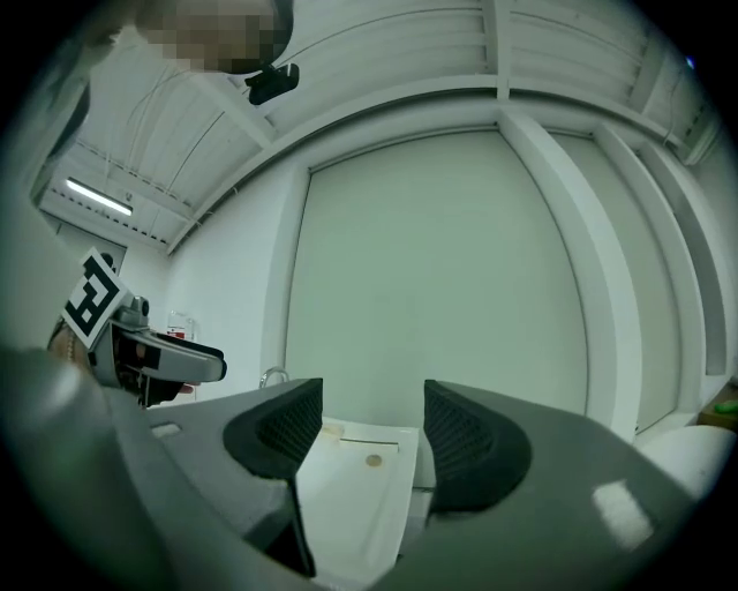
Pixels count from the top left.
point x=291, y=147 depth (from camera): 1196 millimetres
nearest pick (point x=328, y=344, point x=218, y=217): point x=328, y=344
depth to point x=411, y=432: 499 millimetres
